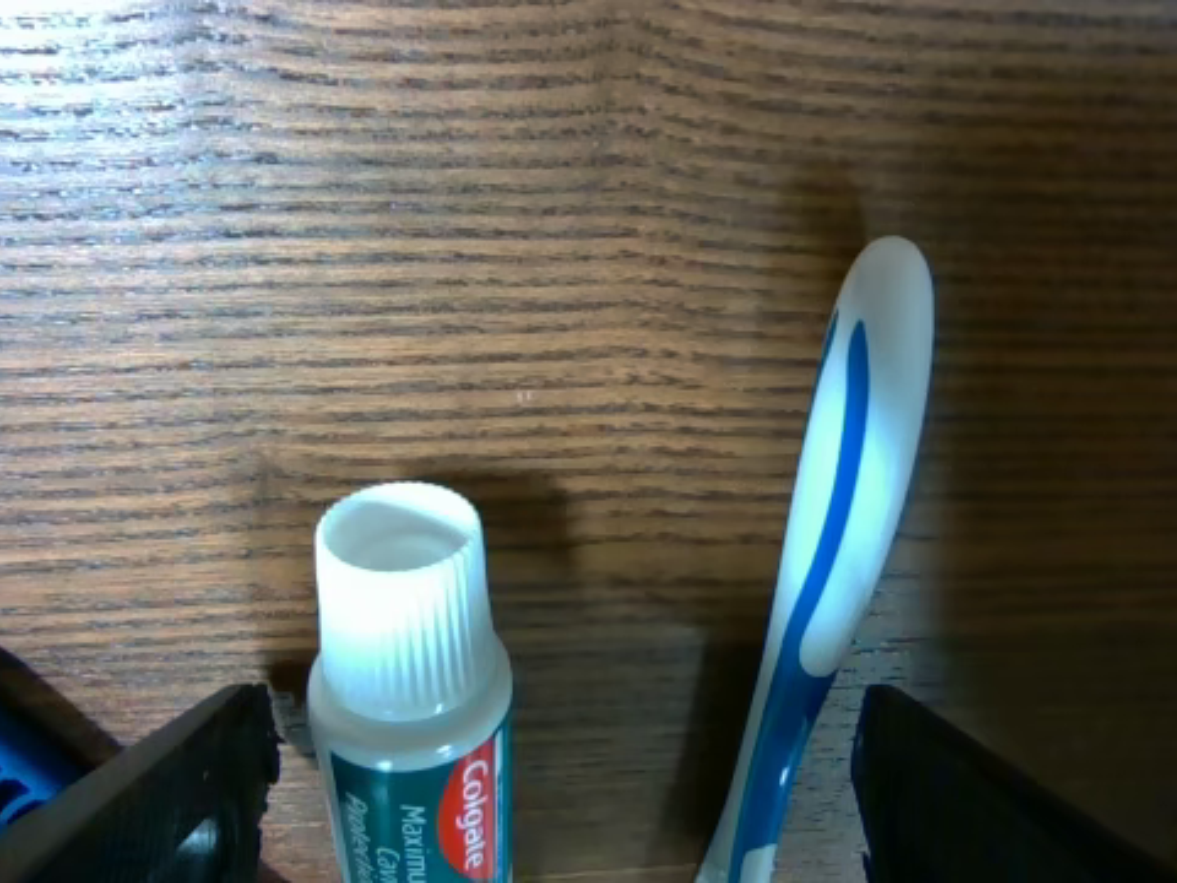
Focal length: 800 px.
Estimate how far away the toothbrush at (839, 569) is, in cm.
8.3
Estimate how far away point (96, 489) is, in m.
0.087
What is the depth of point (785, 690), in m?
0.095
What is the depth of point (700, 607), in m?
0.102
